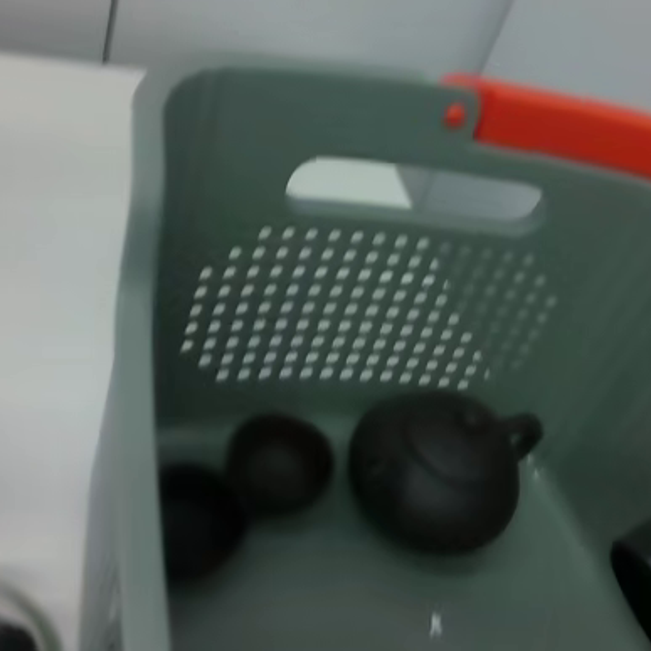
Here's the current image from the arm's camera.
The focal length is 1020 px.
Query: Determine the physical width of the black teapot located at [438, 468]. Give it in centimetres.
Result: 7.6
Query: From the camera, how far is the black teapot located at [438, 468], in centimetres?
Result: 44.4
